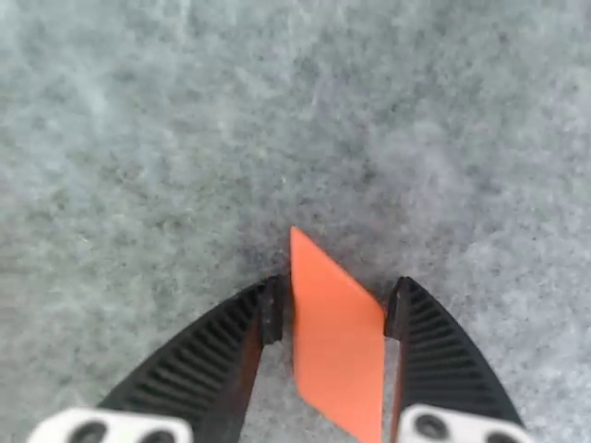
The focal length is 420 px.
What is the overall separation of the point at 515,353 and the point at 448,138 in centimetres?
7.3

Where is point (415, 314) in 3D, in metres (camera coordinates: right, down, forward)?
(0.028, 0.023, 0.105)

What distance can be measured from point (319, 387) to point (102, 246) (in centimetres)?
7.1

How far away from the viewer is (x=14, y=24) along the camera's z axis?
0.309 feet

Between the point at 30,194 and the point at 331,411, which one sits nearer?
the point at 30,194

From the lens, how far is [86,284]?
111 mm

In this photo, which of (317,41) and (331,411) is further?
(331,411)

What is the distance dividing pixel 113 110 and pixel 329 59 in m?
0.05

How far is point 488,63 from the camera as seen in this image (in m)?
0.11

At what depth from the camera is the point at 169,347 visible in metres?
0.09

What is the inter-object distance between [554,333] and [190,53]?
0.445 ft

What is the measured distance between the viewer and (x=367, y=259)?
4.70 inches

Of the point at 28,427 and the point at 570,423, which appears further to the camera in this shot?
the point at 570,423

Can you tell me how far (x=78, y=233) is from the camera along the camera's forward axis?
108 mm

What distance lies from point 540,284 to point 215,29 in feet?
0.39

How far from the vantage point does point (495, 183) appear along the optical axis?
11.8 centimetres

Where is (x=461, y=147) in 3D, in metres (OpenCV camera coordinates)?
(0.043, -0.020, 0.115)

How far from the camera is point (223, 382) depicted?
8.6 centimetres

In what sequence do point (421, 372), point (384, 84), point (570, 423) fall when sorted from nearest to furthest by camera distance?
1. point (421, 372)
2. point (384, 84)
3. point (570, 423)

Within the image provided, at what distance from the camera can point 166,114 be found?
0.338 ft

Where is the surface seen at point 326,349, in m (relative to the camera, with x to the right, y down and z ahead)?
(0.006, 0.036, 0.118)

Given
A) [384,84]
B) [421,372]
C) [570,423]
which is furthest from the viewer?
[570,423]

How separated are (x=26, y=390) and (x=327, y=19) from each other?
0.13m
